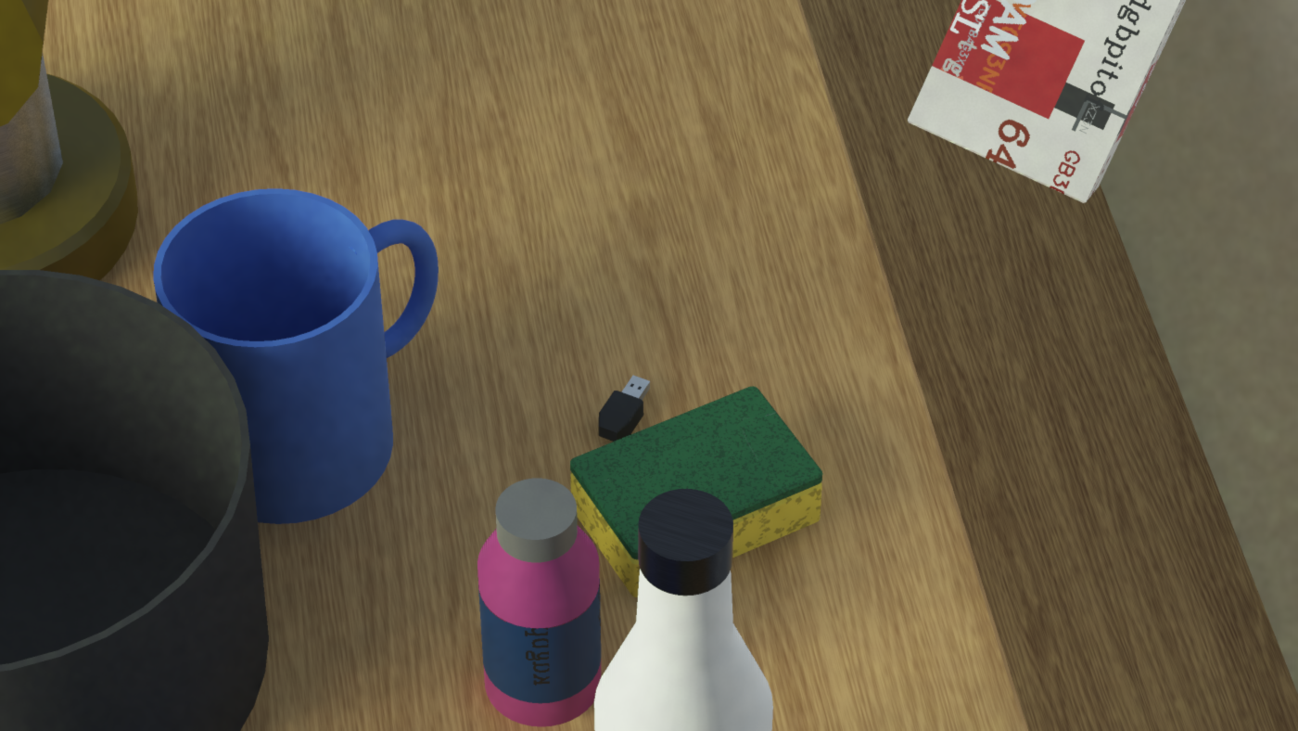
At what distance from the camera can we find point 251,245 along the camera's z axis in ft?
4.307

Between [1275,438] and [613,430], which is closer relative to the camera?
[613,430]

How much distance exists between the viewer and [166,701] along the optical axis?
1175mm

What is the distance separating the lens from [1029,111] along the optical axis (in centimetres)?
133.0

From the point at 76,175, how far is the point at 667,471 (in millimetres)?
308

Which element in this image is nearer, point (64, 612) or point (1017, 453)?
point (64, 612)

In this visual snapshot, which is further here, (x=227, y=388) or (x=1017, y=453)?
(x=1017, y=453)

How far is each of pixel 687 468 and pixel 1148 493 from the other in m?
0.898

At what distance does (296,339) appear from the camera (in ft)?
4.063

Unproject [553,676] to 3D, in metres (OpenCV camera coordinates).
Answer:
(-0.036, 0.118, 1.220)

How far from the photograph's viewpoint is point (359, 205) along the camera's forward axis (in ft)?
4.725

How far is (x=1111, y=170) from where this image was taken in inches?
90.58

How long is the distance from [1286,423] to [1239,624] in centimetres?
15.5

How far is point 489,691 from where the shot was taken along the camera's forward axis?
4.090 feet

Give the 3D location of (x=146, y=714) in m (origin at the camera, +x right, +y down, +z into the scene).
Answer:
(-0.184, 0.127, 1.171)

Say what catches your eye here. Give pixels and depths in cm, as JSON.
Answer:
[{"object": "plug", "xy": [623, 410], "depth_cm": 134.1}, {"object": "sponge", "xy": [702, 456], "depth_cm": 129.6}]

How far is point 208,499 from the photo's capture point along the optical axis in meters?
1.295

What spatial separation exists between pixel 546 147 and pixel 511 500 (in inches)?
12.55
